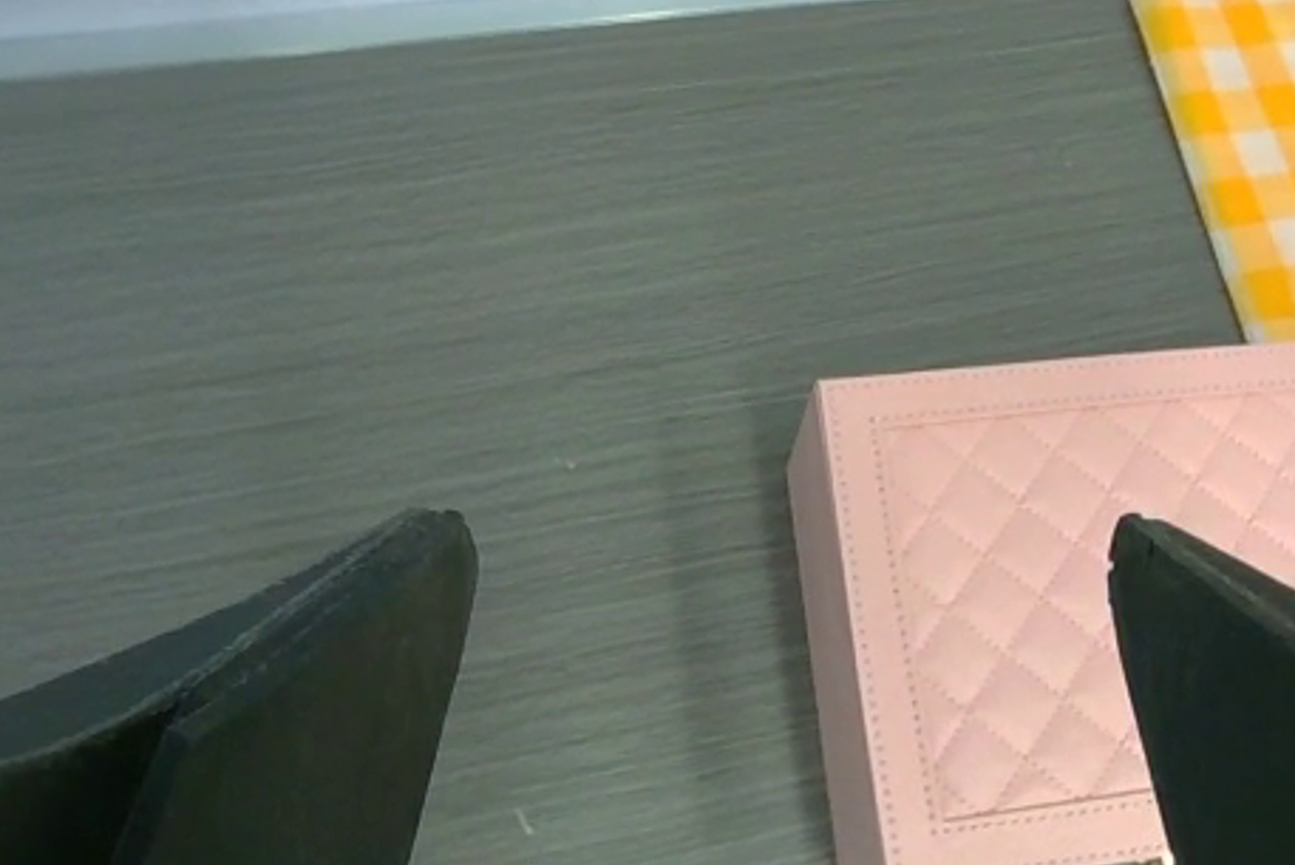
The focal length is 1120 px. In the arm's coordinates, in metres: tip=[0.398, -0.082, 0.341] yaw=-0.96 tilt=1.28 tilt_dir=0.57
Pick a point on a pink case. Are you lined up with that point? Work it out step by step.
Pink case: pixel (959, 497)
Where the gripper would land if lowered straight down: (708, 759)
Gap right in the image ≈ 0.081 m
Gap up in the image ≈ 0.077 m
Image right, in the arm's axes = (cos(yaw), sin(yaw)) = (cos(-0.96), sin(-0.96)) = (0.574, -0.819)
Image up, in the arm's axes = (-sin(yaw), cos(yaw)) = (0.819, 0.574)
Move = gap right * image right + gap up * image up = 0.081 * (0.574, -0.819) + 0.077 * (0.819, 0.574) = (0.110, -0.022) m
New position = tip + move = (0.398, -0.082) + (0.110, -0.022) = (0.508, -0.104) m
Length of the move = sqrt(0.110^2 + (-0.022)^2) = 0.112 m
Lined up (within 0.02 m)? 0.112 >= 0.02, so no
